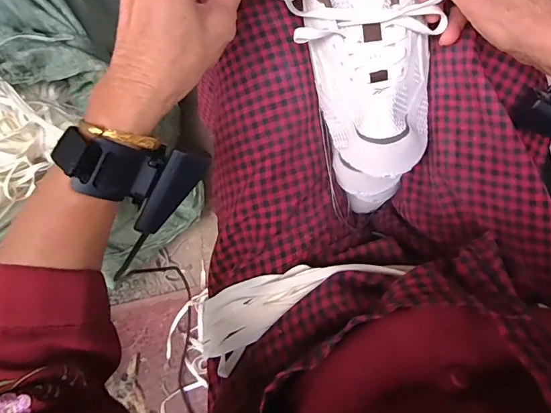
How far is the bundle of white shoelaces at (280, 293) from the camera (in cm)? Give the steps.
Opposite edges: (219, 376), (413, 265)
Physical size: about 19.4 cm
Apparent size = sqrt((413 - 219)^2 + (376 - 265)^2) = 224 px
Focal length: about 410 px
Depth = focal length * physical size / apparent size = 410 * 19.4 / 224 = 35.5 cm
